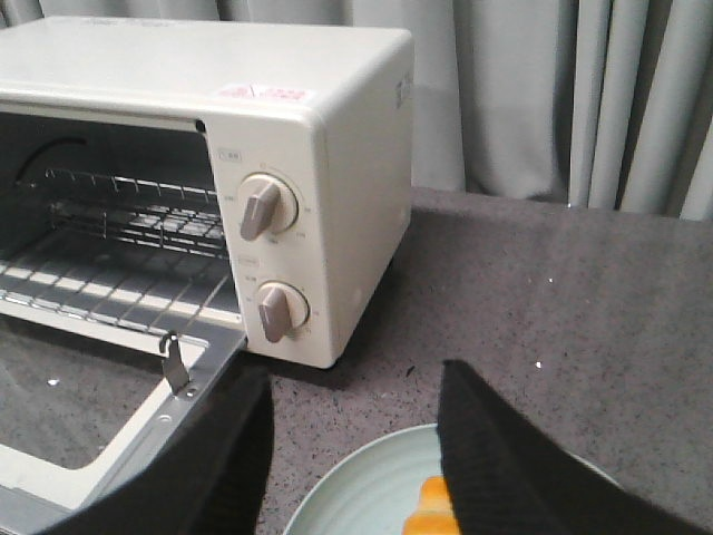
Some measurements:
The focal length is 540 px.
farther from viewpoint the spot at pixel (19, 135) vs the spot at pixel (166, 367): The spot at pixel (19, 135).
camera depth of the spot at pixel (115, 108): 12.3 inches.
3D distance between the spot at pixel (45, 517) and the spot at pixel (19, 135): 13.7 inches.
the spot at pixel (630, 428) distance from the spot at pixel (115, 108): 14.5 inches.
